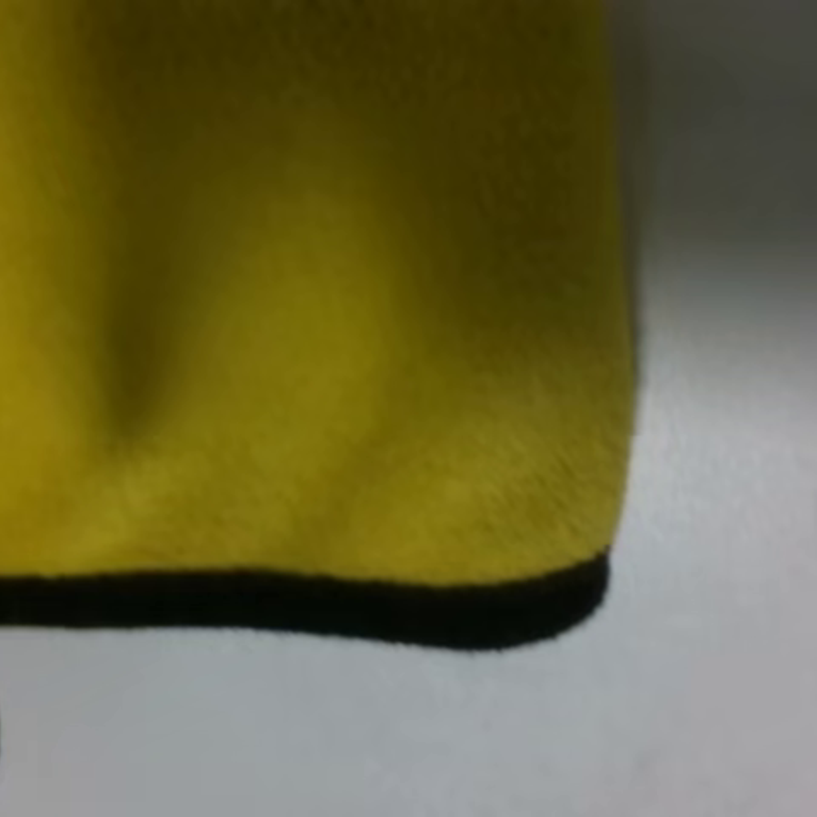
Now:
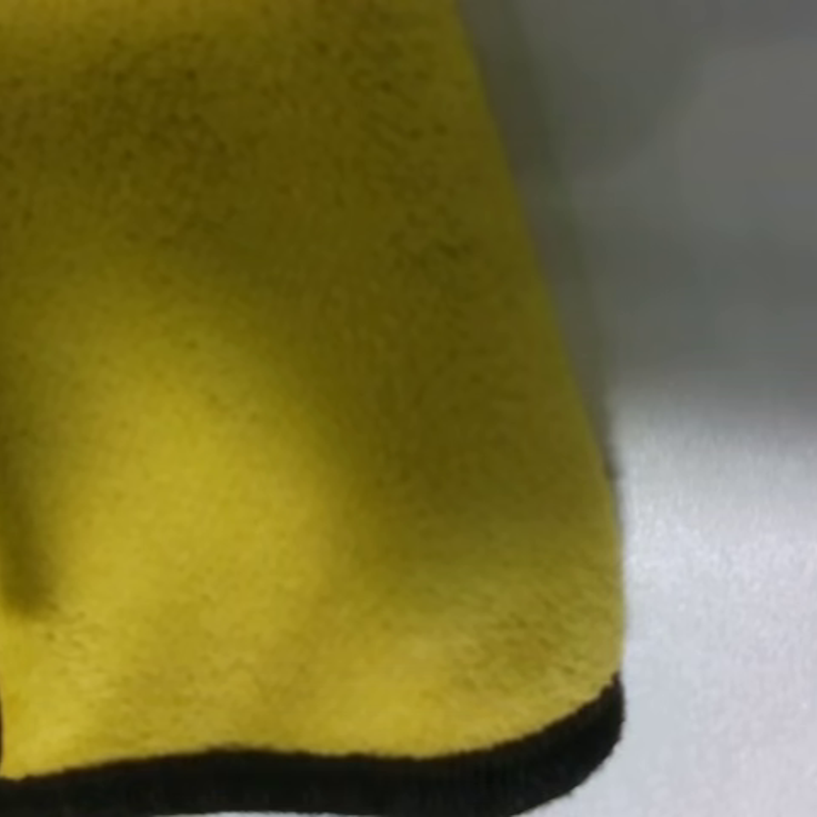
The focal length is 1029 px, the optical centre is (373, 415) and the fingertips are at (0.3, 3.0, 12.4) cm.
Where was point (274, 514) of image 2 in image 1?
[341, 364]
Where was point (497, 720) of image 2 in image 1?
[507, 561]
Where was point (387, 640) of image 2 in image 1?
[426, 480]
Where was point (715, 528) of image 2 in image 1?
[713, 439]
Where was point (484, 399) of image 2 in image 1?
[552, 276]
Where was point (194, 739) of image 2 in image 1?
[225, 558]
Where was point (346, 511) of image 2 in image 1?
[409, 363]
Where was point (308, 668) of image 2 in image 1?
[344, 501]
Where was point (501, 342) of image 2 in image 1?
[577, 230]
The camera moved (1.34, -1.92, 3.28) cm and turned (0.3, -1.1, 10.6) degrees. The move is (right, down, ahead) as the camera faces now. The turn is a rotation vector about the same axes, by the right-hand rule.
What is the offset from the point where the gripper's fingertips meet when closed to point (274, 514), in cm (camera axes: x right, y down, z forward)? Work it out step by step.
In image 1: (341, 364)
Lens distortion: small
Corrected for the turn = (341, 364) rotated by (-0.3, 1.1, -10.6) degrees = (352, 374)
Parallax in y = 374 - 514 = -140 px
Pixels from centre = 374 - 415 = -41 px
Depth = (focal length * move down - pixels from centre * move ahead) / parallax = (1029 * (-1.92) - (-41) * 3.28) / (-140) = (-1975.68 - (-134.48)) / (-140) = -1841.2 / (-140) = 13.2 cm
Right of the camera = (x - centre x) * depth / focal length = (274 - 373) * 13.2 / 1029 = -1.3 cm
Down from the camera = (y - centre y) * depth / focal length = (514 - 415) * 13.2 / 1029 = 1.3 cm
From the fingertips = (right, down, depth) - fingertips = (-1.3, 1.3, 13.2) - (0.3, 3.0, 12.4) = (-1.6, -1.7, 0.8) cm
Between the fingers? maybe
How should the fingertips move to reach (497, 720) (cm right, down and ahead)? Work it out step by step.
In image 1: (507, 561)
Lens distortion: small
Corrected for the turn = (507, 561) rotated by (-0.3, 1.1, -10.6) degrees = (552, 538)
Parallax in y = 538 - 720 = -182 px
Pixels from centre = 538 - 415 = 123 px
Depth = (focal length * move down - pixels from centre * move ahead) / parallax = (1029 * (-1.92) - 123 * 3.28) / (-182) = (-1975.68 - 403.44) / (-182) = -2379.12 / (-182) = 13.1 cm
Right of the camera = (x - centre x) * depth / focal length = (497 - 373) * 13.1 / 1029 = 1.6 cm
Down from the camera = (y - centre y) * depth / focal length = (720 - 415) * 13.1 / 1029 = 3.9 cm
From the fingertips = (right, down, depth) - fingertips = (1.6, 3.9, 13.1) - (0.3, 3.0, 12.4) = (1.3, 0.9, 0.7) cm
Between the fingers? maybe
